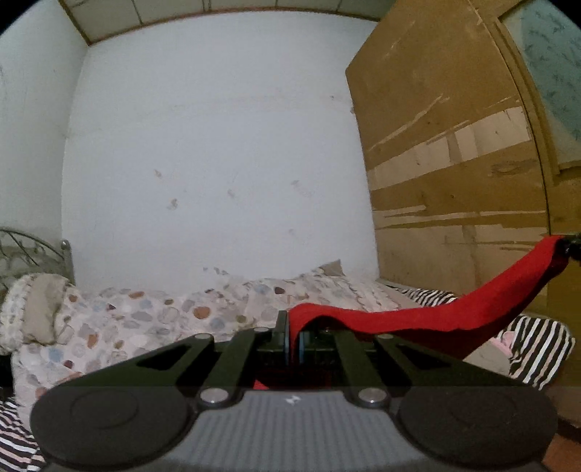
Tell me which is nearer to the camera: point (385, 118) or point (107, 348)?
point (107, 348)

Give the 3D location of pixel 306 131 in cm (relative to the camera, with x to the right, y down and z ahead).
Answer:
(8.5, -87.7, 182.0)

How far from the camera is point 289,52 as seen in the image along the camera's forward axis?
1783mm

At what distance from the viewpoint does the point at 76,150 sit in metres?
1.482

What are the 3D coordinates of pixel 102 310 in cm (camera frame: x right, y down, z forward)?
(-68.5, 20.8, 76.3)

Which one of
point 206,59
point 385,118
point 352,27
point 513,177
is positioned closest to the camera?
point 513,177

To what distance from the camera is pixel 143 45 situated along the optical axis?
1543 mm

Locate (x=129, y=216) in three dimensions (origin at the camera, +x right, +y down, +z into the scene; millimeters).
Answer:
(-1134, -247, 1593)

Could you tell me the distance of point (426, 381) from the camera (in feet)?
0.209

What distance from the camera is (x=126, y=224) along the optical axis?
1.589 meters

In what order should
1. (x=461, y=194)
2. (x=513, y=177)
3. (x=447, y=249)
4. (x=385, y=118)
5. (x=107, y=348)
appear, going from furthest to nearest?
(x=385, y=118), (x=447, y=249), (x=461, y=194), (x=513, y=177), (x=107, y=348)

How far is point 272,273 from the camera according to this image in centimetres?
178.2

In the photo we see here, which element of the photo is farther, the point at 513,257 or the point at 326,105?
the point at 326,105

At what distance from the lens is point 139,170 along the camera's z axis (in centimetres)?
160.2

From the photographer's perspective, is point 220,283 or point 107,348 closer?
point 107,348

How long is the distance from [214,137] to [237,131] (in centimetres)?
16.9

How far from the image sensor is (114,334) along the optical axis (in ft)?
2.129

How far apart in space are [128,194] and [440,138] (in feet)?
6.332

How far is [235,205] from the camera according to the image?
5.695ft

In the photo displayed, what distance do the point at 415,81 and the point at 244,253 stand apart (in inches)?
57.88

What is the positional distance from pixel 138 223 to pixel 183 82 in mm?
1124

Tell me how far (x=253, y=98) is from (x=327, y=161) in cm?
73.7

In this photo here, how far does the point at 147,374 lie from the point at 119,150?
2.097 metres
